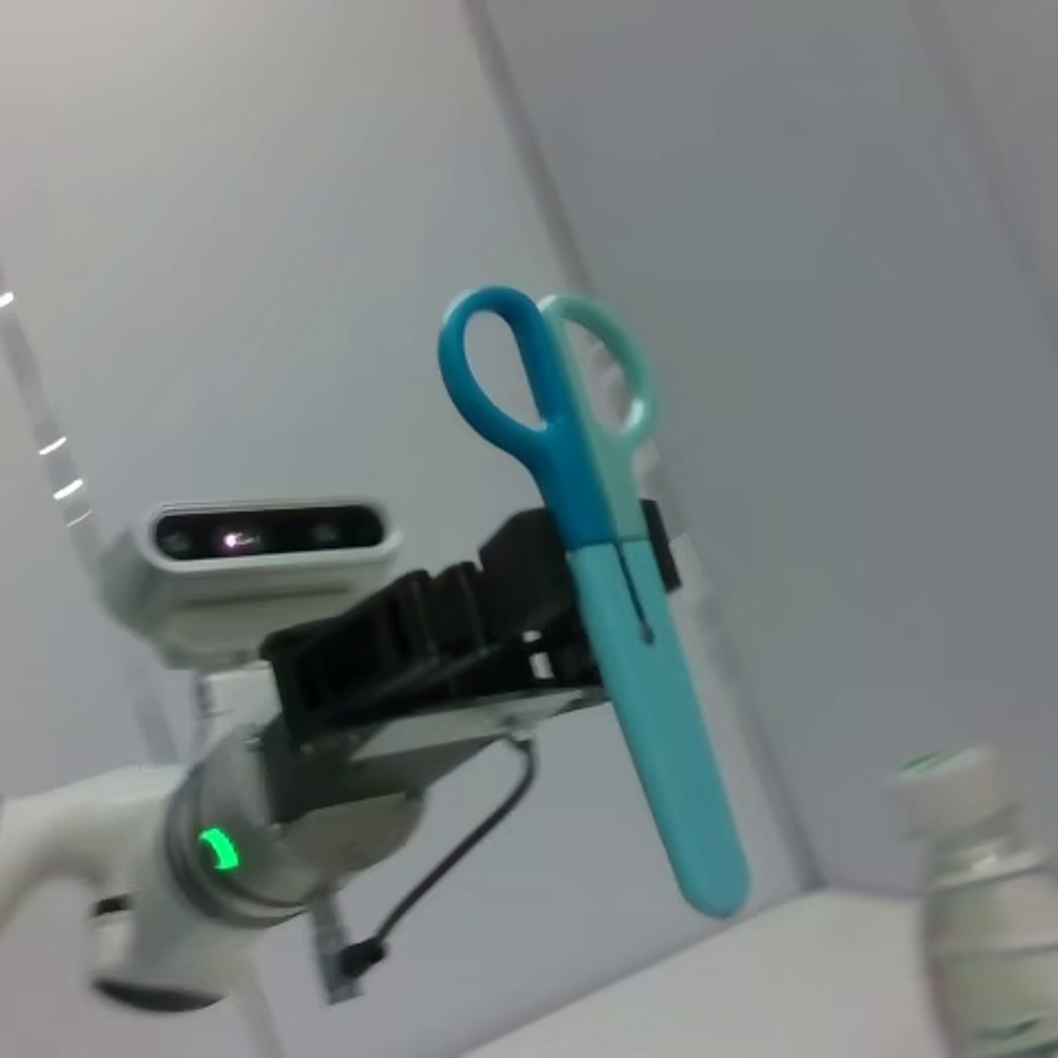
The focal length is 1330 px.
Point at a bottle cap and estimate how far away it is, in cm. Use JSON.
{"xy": [953, 792], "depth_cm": 39.4}
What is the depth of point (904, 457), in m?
0.757
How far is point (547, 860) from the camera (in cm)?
93.0
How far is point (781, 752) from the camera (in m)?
0.973
